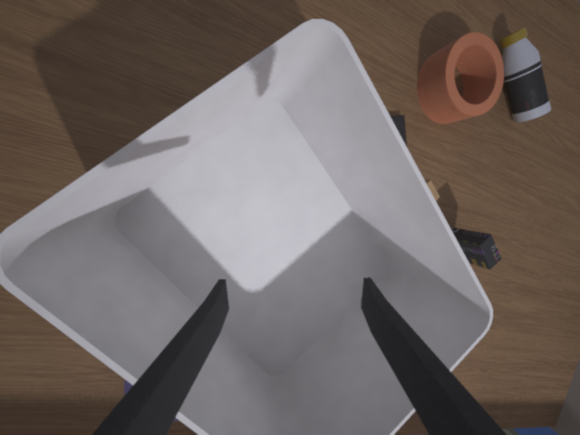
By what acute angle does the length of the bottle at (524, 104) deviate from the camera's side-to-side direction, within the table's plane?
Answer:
60°
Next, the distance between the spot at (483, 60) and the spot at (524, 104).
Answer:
116mm
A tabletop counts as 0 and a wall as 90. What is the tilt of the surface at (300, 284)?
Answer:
0°
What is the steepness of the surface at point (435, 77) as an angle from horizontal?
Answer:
90°
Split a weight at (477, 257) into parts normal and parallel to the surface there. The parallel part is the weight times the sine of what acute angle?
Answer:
90°
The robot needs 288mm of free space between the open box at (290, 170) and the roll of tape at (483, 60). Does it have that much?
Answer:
no
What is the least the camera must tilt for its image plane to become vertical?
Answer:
72°
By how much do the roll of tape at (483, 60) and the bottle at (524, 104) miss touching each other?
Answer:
52mm
